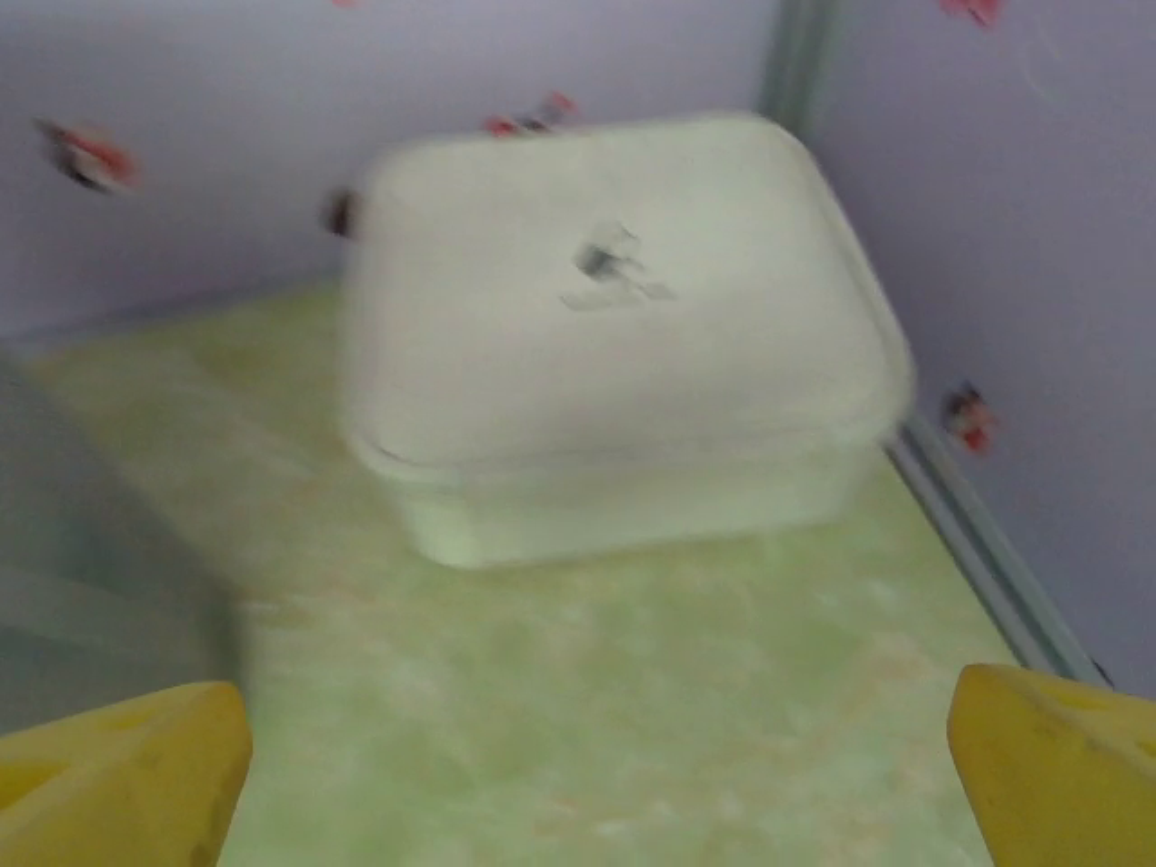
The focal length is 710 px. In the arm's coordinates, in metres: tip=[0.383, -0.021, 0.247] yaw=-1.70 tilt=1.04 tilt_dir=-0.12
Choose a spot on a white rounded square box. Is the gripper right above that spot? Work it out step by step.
White rounded square box: at (605, 333)
Where the gripper would land: (605, 851)
Offset right in the image ≈ 0.007 m
Offset up in the image ≈ 0.203 m
Image right, in the arm's axes = (cos(yaw), sin(yaw)) = (cos(-1.70), sin(-1.70)) = (-0.129, -0.992)
Image up, in the arm's axes = (-sin(yaw), cos(yaw)) = (0.992, -0.129)
Move = offset right * image right + offset up * image up = 0.007 * (-0.129, -0.992) + 0.203 * (0.992, -0.129) = (0.200, -0.033) m
Goal = tip + move = (0.383, -0.021) + (0.200, -0.033) = (0.583, -0.054) m
Length of the move = sqrt(0.200^2 + (-0.033)^2) = 0.203 m
Lined up (within 0.02 m)? 0.203 >= 0.02, so no
